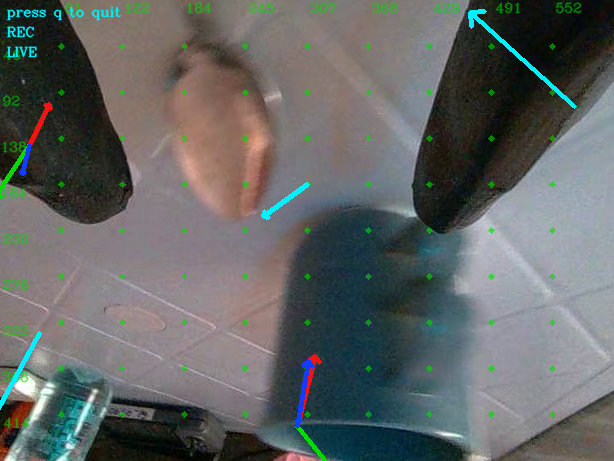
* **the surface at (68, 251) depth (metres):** 0.263
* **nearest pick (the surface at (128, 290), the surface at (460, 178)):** surface at (460, 178)
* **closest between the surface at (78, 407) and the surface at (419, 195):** surface at (419, 195)
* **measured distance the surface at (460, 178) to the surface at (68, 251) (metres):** 0.251
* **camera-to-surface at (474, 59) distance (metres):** 0.069
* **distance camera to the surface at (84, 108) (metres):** 0.082
